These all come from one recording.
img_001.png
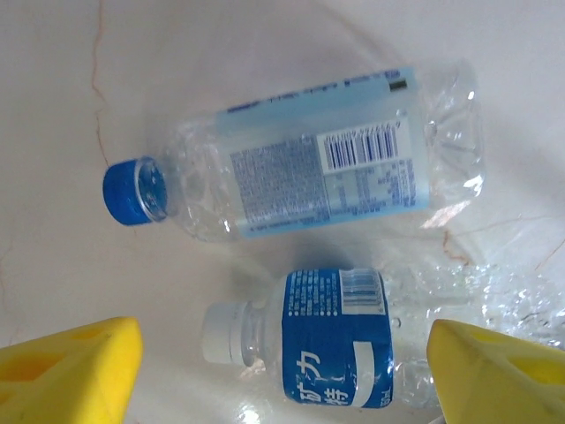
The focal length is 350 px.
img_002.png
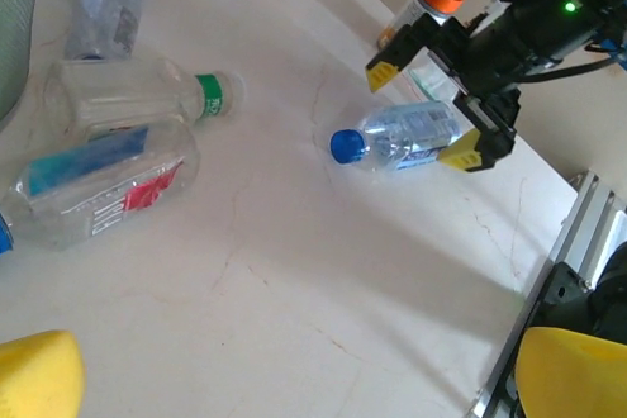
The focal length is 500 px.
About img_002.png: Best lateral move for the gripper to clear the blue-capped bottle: right.
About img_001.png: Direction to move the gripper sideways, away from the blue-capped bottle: left.
